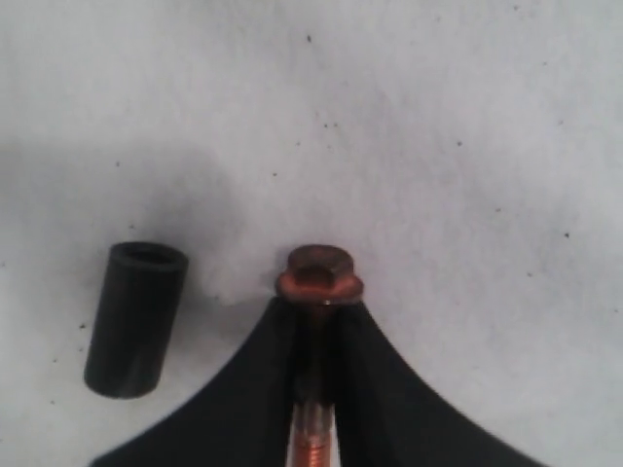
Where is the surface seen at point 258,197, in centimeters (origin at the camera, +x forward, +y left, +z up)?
(11.1, 1.2, 0.3)

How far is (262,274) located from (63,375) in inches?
2.39

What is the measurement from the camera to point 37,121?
0.381 feet

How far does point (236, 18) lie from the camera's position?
4.13 inches

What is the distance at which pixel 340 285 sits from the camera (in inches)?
4.20

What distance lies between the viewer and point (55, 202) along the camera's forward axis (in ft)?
0.390

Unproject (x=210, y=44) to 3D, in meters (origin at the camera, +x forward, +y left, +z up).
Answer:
(0.107, 0.022, 0.037)

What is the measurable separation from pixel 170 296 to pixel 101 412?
4.3cm

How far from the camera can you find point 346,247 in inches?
4.32

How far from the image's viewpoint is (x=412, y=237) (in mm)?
107

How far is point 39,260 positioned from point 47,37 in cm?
5.4

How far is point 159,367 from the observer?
0.116 metres

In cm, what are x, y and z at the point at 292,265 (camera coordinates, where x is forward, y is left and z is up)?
(11.0, 0.4, -1.2)

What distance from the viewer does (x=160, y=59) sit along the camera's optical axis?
0.109 meters

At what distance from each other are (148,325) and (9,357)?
45mm

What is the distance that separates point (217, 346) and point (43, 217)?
54mm

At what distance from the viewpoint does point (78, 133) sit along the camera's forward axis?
0.379 feet

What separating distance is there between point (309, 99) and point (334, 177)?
0.71 inches
